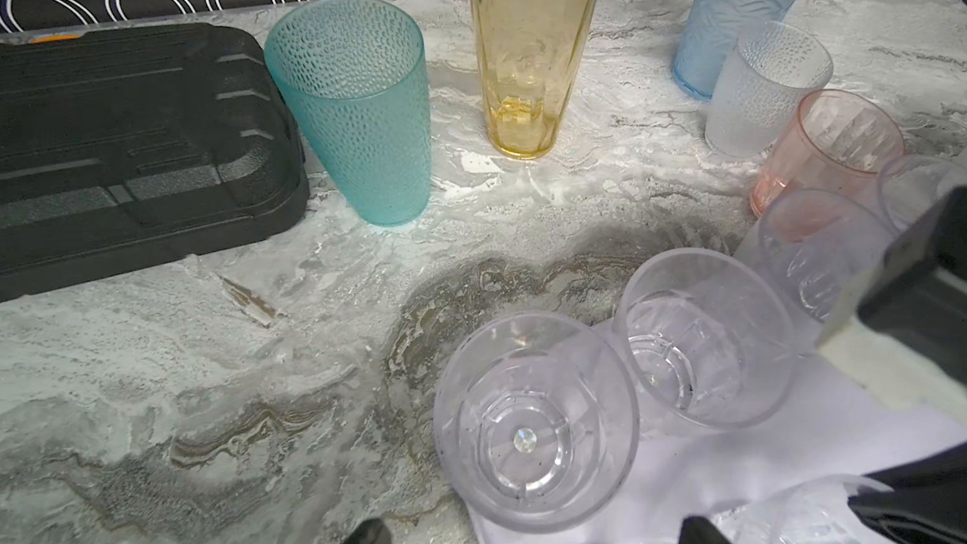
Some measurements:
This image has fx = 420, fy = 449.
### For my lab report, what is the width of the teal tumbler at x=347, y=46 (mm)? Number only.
71

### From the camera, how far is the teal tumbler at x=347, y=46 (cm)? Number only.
25.1

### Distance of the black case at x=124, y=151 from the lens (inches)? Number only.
9.3

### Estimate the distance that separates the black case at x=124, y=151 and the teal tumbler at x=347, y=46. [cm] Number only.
13.5

